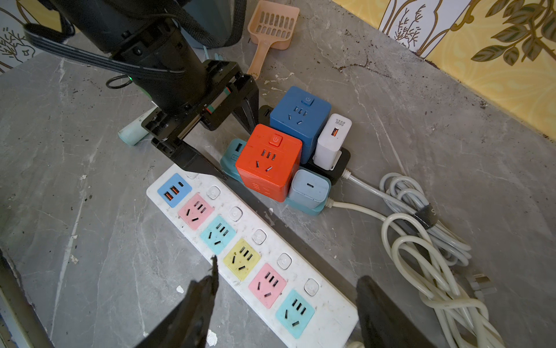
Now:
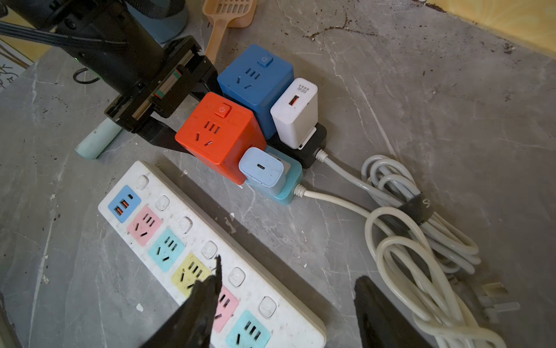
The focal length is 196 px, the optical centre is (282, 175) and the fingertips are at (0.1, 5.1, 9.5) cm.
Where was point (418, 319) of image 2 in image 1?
[425, 298]
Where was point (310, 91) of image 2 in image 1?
[346, 124]
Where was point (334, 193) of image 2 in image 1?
[357, 202]
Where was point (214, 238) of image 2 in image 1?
[263, 227]
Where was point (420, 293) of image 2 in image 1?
[425, 280]
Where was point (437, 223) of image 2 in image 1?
[441, 227]
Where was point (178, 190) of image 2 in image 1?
[225, 183]
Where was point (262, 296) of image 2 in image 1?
[307, 278]
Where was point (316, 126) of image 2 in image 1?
[341, 149]
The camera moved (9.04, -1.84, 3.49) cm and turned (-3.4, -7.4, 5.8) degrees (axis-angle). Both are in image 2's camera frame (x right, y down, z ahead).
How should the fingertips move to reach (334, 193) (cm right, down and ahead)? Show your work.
Same point in image 1: (357, 202)
Lens distortion: small
Without the rotation = (357, 202) rotated by (3.4, 7.4, -5.8) degrees = (389, 182)
Shift in x = 389 − 334 = 55 px
Pixels from centre = 389 − 282 = 107 px
Depth = (focal length × move right − pixels from centre × move ahead) ÷ shift = (196 × 9.04 − 107 × 3.49) ÷ 55 = (1771.84 − 373.43) ÷ 55 = 1398.41 ÷ 55 = 25.4 cm
Right of the camera = (x − centre x) × depth ÷ focal length = (334 − 282) × 25.4 ÷ 196 = 6.7 cm
Down from the camera = (y − centre y) × depth ÷ focal length = (193 − 175) × 25.4 ÷ 196 = 2.3 cm
From the fingertips = (right, down, depth) − fingertips = (6.7, 2.3, 25.4) − (0.1, 5.1, 9.5) = (6.6, -2.8, 15.9) cm
Between the fingers? no
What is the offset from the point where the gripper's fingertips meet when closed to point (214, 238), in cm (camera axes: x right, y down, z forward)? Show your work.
Same point in image 1: (263, 227)
Lens distortion: small
Without the rotation = (263, 227) rotated by (3.4, 7.4, -5.8) degrees = (293, 215)
Shift in x = 293 − 214 = 79 px
Pixels from centre = 293 − 282 = 11 px
Depth = (focal length × move right − pixels from centre × move ahead) ÷ shift = (196 × 9.04 − 11 × 3.49) ÷ 79 = (1771.84 − 38.39) ÷ 79 = 1733.45 ÷ 79 = 21.9 cm
Right of the camera ≈ -7.6 cm
Down from the camera ≈ 6.6 cm
From the fingertips = (right, down, depth) − fingertips = (-7.6, 6.6, 21.9) − (0.1, 5.1, 9.5) = (-7.7, 1.5, 12.4) cm
Between the fingers? no
